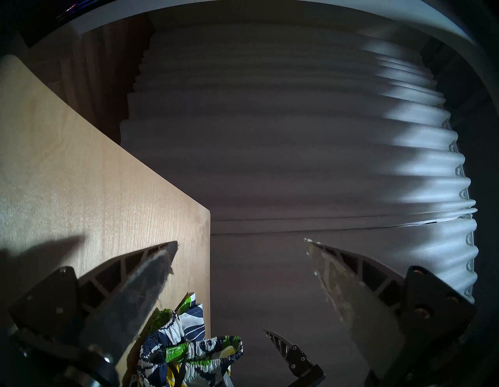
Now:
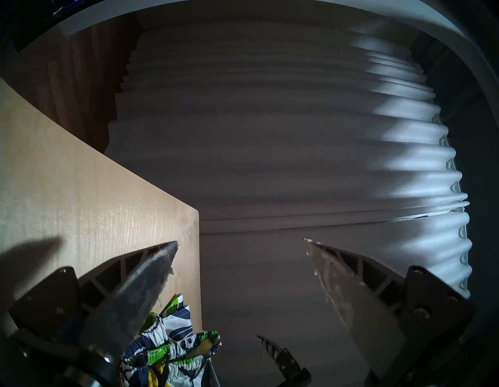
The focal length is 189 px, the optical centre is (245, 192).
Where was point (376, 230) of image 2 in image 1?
[384, 234]
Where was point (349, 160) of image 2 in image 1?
[359, 164]
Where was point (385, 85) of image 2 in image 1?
[395, 89]
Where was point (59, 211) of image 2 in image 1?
[85, 206]
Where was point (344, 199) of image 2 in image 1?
[353, 203]
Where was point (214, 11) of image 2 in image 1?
[225, 13]
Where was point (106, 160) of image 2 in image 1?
[130, 158]
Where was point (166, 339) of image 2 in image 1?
[183, 336]
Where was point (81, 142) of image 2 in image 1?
[108, 139]
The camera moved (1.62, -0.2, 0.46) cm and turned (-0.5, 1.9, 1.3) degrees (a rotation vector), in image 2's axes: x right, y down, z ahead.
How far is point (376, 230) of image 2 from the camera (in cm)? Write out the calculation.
Match in image 1: (384, 234)
Lens distortion: too large to triangulate
Depth by eye ≈ 113.4 cm
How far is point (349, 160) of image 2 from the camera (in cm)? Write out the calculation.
Match in image 1: (359, 164)
Lens distortion: too large to triangulate
Depth by eye ≈ 120.6 cm
